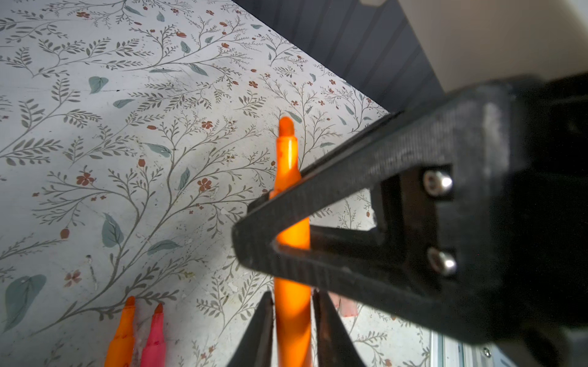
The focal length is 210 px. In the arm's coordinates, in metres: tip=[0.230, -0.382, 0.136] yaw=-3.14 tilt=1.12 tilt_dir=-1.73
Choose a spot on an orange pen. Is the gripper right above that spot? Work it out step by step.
Orange pen: at (291, 293)
Spot straight below the gripper: (292, 302)
Offset right in the image ≈ -0.005 m
Offset up in the image ≈ 0.001 m
Image right, in the arm's axes = (cos(yaw), sin(yaw)) = (cos(-3.14), sin(-3.14)) = (-1.000, -0.002)
Image up, in the arm's axes = (-sin(yaw), cos(yaw)) = (0.002, -1.000)
Move = offset right × image right + offset up × image up = -0.005 × (-1.000, -0.002) + 0.001 × (0.002, -1.000) = (0.005, -0.001) m
Goal = tip + move = (0.230, -0.382) + (0.005, -0.001) = (0.235, -0.383) m
Length of the move = √(0.005² + (-0.001)²) = 0.005 m
Lined up (within 0.02 m)? 0.005 < 0.02, so yes
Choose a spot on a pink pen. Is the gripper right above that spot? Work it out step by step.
Pink pen: at (154, 352)
Spot straight below the gripper: (292, 302)
Offset right in the image ≈ -0.068 m
Offset up in the image ≈ -0.019 m
Image right, in the arm's axes = (cos(yaw), sin(yaw)) = (cos(-3.14), sin(-3.14)) = (-1.000, -0.002)
Image up, in the arm's axes = (-sin(yaw), cos(yaw)) = (0.002, -1.000)
Move = offset right × image right + offset up × image up = -0.068 × (-1.000, -0.002) + (-0.019) × (0.002, -1.000) = (0.068, 0.019) m
Goal = tip + move = (0.230, -0.382) + (0.068, 0.019) = (0.298, -0.363) m
Length of the move = √(0.068² + 0.019²) = 0.071 m
Lined up (within 0.02 m)? 0.071 ≥ 0.02, so no
